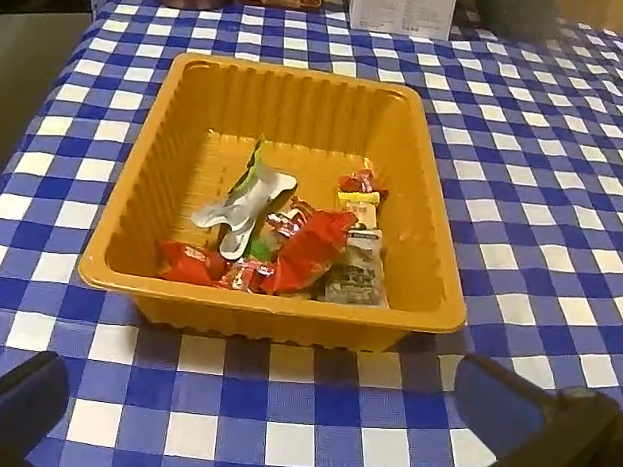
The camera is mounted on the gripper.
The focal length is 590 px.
How should the red bag at [307, 257] be displaced, using the camera's left/right, up/down and forward/back directions, so that it sits where the orange plastic tray at [320, 124] is? Report lengths in cm.
=> 2.3 centimetres right, then 10.7 centimetres up, then 14.6 centimetres forward
Does the orange plastic tray at [320, 124] have a width larger than 38 centimetres? Reply YES or NO.
=> NO
